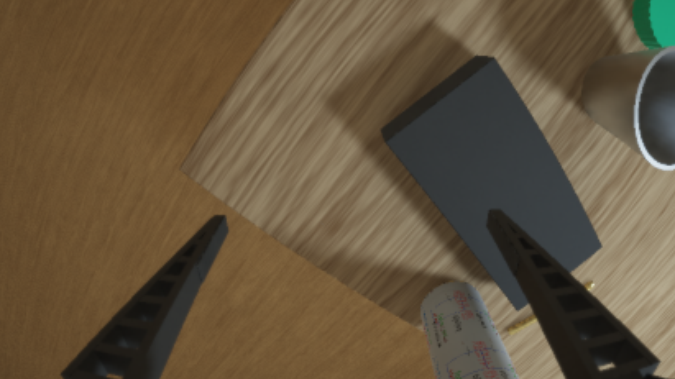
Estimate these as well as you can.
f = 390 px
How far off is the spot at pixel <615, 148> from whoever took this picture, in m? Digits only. 0.263
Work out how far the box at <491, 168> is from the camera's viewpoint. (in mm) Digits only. 234
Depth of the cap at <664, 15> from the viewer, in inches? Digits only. 8.0
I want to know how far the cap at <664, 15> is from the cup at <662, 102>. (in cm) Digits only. 6.9
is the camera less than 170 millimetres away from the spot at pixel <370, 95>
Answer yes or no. No.
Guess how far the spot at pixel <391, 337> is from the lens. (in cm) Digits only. 137.1
